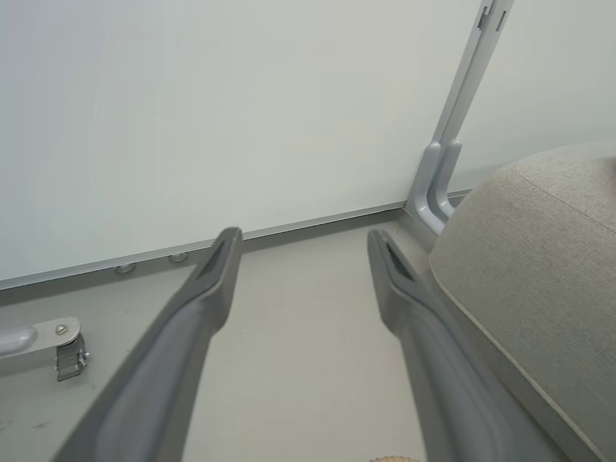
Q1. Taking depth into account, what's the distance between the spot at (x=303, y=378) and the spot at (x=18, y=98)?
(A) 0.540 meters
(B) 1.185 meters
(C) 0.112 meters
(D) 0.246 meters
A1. A

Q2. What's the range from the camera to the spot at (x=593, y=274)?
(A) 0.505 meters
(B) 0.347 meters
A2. B

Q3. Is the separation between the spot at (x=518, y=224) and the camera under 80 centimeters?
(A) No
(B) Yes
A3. B

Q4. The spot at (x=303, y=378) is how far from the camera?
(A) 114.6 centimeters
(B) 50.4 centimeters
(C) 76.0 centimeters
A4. B

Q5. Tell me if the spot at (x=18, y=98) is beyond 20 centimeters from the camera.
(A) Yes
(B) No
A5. A

